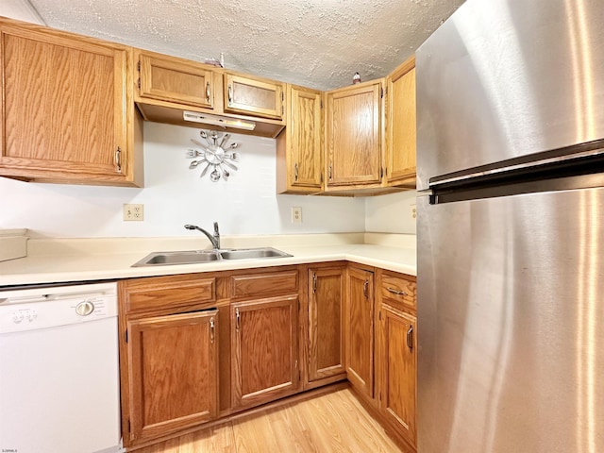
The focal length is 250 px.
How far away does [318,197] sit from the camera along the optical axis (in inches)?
85.1

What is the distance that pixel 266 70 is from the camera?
1.87 m

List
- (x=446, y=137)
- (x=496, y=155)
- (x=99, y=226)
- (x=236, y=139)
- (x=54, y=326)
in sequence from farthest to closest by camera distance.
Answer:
(x=236, y=139) > (x=99, y=226) > (x=54, y=326) > (x=446, y=137) > (x=496, y=155)

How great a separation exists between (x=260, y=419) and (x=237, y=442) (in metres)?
0.17

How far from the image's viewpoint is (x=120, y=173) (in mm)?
1362

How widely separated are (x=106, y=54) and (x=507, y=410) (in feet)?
6.91

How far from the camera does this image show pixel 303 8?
1316mm

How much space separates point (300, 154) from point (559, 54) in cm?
140

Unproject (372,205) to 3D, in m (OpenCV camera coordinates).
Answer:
(0.63, -0.19, 2.25)

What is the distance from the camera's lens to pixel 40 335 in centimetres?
100

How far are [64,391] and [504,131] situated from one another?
175cm

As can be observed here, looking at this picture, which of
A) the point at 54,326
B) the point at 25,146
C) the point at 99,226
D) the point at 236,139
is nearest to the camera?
the point at 54,326

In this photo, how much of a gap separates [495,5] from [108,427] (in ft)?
6.44

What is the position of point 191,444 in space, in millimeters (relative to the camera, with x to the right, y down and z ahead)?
(-543, 1070, 1235)

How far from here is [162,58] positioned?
141cm

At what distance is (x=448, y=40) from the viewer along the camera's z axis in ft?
2.28

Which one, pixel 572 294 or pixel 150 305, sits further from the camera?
pixel 150 305

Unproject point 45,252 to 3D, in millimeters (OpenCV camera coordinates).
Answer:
(-1494, 151, 1471)

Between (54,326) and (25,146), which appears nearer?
(54,326)

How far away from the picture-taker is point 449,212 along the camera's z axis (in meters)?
0.70

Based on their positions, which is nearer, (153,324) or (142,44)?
(153,324)

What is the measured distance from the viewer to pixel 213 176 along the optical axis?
72.2 inches

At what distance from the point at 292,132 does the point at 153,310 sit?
1.33 meters
